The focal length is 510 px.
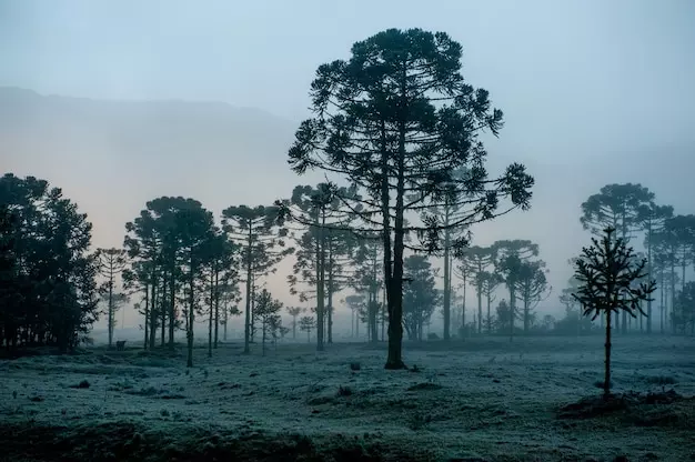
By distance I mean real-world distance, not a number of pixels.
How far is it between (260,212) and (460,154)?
31.6m

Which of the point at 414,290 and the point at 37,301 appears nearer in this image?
the point at 37,301

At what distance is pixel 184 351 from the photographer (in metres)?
50.5

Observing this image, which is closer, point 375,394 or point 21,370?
point 375,394

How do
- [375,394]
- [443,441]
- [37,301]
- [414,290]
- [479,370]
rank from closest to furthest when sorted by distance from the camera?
[443,441]
[375,394]
[479,370]
[37,301]
[414,290]

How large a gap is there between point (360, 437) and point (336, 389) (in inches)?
283

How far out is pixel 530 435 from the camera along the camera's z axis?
35.1ft

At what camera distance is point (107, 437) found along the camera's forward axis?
11.7 metres

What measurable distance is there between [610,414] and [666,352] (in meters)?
35.0

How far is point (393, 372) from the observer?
21.2m

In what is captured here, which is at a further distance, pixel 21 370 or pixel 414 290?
pixel 414 290

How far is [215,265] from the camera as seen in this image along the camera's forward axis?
42.6 m

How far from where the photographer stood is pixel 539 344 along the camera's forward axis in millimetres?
52188

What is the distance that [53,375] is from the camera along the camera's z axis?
2578cm

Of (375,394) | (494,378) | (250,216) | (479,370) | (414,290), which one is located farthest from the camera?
(414,290)

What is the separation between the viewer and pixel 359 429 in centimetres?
1177

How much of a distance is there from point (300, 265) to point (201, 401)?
130ft

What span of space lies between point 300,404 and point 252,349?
4290 centimetres

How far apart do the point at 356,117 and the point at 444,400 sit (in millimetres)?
13863

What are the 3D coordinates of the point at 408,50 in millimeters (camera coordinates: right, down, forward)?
(2775, -8273, 23578)

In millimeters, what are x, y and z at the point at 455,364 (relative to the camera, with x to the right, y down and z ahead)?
(6128, 7574, 29109)

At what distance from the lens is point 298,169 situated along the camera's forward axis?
78.8 ft

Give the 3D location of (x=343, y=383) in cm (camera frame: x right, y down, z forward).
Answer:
(-14, 556, 1872)
